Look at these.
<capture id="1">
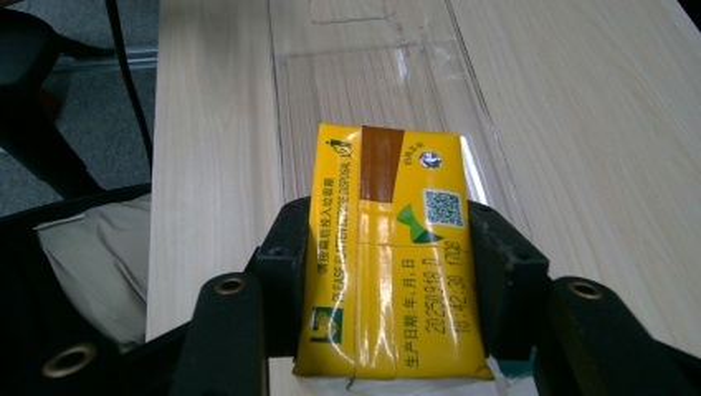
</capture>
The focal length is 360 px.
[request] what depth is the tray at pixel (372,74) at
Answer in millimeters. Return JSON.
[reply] {"estimate_mm": 369}
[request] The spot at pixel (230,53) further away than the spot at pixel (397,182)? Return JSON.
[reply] {"estimate": true}
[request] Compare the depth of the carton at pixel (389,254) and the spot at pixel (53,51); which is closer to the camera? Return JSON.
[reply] {"estimate": "carton at pixel (389,254)"}
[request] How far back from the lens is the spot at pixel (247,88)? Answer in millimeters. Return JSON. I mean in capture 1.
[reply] {"estimate_mm": 362}
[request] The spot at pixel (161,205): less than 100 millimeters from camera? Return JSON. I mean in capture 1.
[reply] {"estimate": false}
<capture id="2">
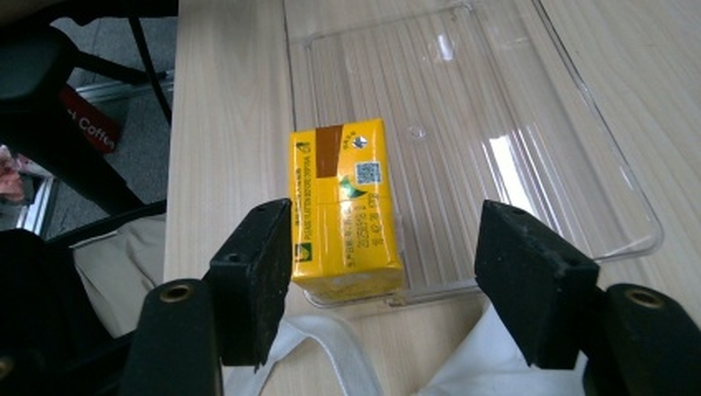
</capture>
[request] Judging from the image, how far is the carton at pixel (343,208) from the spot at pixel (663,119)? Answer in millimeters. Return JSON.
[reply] {"estimate_mm": 256}
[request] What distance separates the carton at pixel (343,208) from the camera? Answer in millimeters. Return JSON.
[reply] {"estimate_mm": 135}
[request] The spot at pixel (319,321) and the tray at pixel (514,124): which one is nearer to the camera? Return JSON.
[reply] {"estimate": "spot at pixel (319,321)"}
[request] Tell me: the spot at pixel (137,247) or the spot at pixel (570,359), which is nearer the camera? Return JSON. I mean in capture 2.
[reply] {"estimate": "spot at pixel (570,359)"}
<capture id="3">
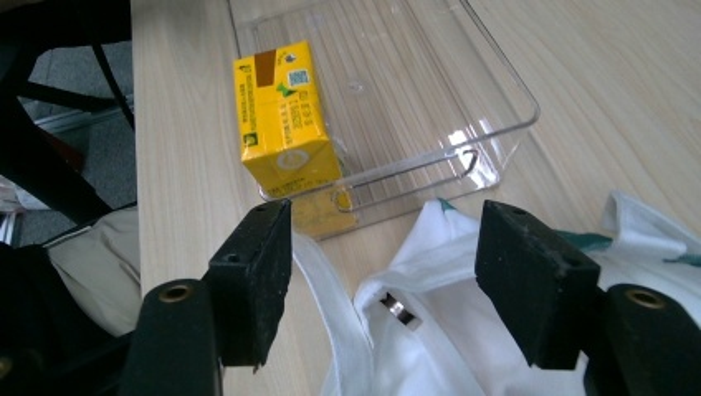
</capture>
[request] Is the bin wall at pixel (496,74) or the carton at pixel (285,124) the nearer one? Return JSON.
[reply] {"estimate": "carton"}
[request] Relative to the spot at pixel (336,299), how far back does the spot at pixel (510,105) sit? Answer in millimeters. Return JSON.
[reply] {"estimate_mm": 98}
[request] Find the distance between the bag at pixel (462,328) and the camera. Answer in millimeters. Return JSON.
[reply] {"estimate_mm": 201}
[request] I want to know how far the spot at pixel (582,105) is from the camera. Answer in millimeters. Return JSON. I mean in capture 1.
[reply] {"estimate_mm": 359}
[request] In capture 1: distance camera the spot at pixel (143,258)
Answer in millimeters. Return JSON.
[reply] {"estimate_mm": 390}
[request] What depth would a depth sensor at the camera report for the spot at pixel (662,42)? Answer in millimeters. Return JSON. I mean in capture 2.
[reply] {"estimate_mm": 274}
